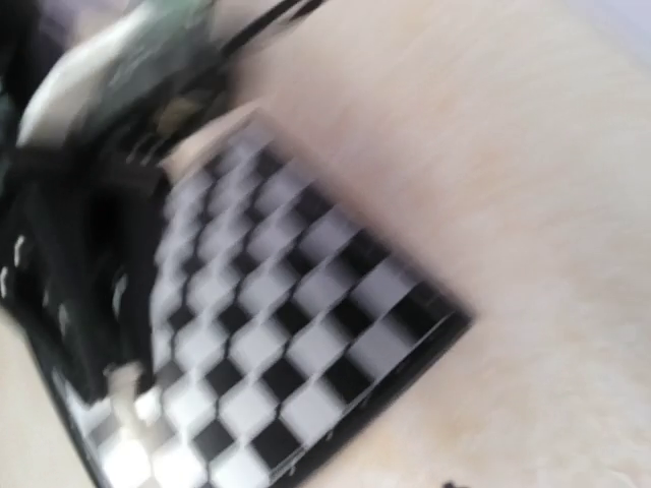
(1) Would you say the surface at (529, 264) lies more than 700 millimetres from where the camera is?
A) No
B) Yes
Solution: A
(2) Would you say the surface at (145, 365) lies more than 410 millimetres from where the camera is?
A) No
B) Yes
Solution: A
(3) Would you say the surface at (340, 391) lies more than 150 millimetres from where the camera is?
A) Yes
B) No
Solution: A
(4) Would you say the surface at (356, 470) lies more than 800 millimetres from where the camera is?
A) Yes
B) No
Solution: B
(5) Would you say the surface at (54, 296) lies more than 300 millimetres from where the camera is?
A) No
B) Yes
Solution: A
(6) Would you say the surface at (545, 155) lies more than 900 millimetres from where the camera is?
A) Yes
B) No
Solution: B
